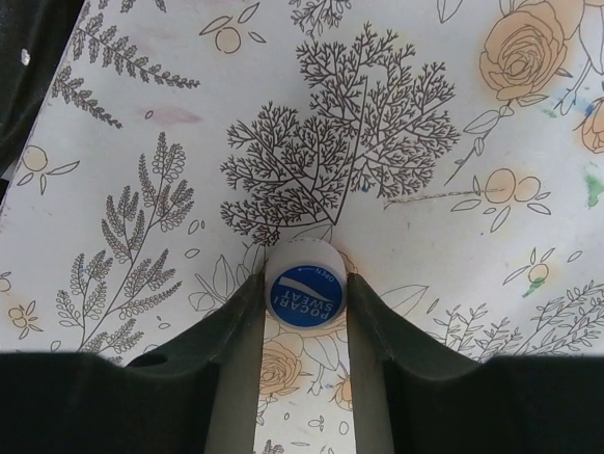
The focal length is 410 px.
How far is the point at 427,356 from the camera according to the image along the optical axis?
0.075 meters

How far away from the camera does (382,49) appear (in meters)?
0.122

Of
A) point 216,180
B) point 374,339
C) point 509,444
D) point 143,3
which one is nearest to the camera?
point 509,444

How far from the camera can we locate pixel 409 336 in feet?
0.290

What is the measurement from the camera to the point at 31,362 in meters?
0.034

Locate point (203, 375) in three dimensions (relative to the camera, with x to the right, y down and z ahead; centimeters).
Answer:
(-1.5, 2.2, 6.2)

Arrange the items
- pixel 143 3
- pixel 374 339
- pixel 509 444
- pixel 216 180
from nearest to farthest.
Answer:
pixel 509 444 < pixel 374 339 < pixel 143 3 < pixel 216 180

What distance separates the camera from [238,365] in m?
0.073

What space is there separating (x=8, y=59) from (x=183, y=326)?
0.105 m

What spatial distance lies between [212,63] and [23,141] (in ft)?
0.218

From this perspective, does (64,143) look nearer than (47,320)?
Yes

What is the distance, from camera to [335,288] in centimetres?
13.3

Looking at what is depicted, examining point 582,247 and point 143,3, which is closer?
point 143,3

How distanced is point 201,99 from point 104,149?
0.118ft

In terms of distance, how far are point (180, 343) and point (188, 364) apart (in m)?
0.016

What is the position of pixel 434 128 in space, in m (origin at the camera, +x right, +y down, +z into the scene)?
(0.043, -0.032, 0.132)

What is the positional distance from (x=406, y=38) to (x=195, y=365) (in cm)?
10.7

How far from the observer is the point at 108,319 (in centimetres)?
15.7

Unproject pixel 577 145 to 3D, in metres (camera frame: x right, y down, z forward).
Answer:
(0.094, -0.028, 0.136)

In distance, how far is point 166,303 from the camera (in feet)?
0.509

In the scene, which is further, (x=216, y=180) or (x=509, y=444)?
(x=216, y=180)

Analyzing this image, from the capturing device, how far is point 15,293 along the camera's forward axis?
0.151m

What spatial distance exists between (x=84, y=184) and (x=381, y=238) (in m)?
0.103
